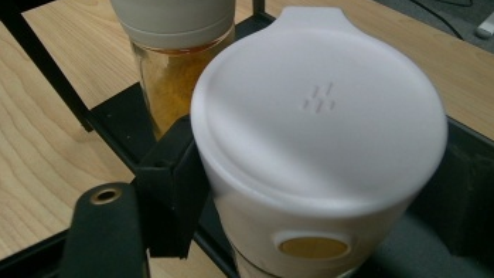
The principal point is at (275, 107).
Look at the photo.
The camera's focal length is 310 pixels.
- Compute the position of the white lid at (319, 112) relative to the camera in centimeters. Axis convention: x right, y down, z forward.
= (1.0, 0.1, 6.8)
